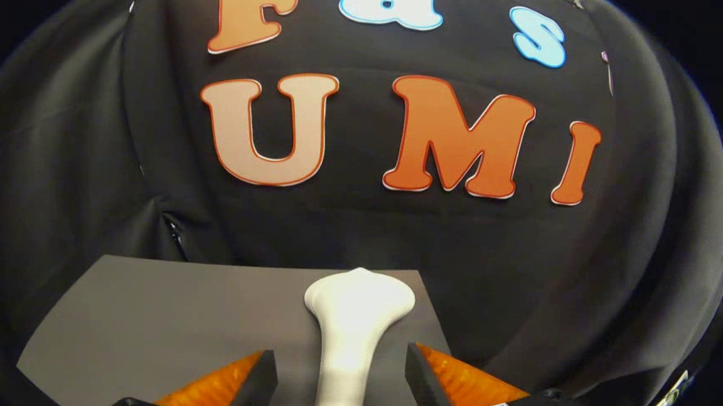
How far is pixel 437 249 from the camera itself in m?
0.830

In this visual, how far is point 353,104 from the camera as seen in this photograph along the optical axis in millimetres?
683

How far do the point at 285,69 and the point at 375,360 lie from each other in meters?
0.767

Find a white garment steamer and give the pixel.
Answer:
(356, 304)

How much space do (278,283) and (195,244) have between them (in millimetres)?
807

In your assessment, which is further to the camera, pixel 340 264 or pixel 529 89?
pixel 340 264

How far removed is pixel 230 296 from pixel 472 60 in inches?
31.79

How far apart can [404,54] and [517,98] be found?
1.096 feet

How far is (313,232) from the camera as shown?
2.803 ft

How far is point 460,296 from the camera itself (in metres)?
0.897

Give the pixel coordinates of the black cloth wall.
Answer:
(72, 165)

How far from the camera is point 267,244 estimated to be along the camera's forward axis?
0.895 meters

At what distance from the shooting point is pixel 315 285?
1.062ft

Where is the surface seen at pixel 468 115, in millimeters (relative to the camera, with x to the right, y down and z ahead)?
(283, -274, 667)

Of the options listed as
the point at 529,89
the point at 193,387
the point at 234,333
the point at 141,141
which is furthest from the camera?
the point at 141,141

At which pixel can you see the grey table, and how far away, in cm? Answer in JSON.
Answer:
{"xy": [156, 321], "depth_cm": 26.2}

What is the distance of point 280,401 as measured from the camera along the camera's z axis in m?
0.197

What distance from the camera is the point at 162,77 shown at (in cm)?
63.7

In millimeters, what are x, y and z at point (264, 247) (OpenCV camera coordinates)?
(-337, 170, 903)

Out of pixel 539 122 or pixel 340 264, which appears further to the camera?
pixel 340 264
